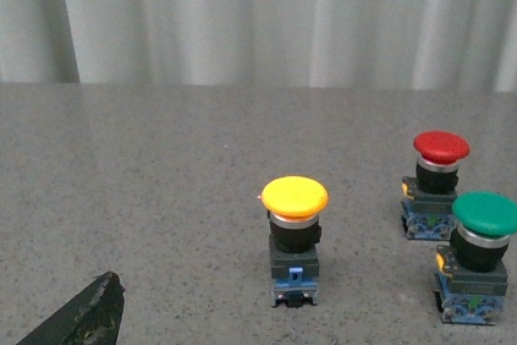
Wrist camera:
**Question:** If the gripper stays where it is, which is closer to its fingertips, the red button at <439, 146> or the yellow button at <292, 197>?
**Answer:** The yellow button

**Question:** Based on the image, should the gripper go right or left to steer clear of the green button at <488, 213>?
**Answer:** Left

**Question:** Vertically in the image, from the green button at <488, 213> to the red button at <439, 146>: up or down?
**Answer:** Up

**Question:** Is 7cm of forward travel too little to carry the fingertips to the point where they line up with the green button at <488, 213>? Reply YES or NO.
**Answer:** YES

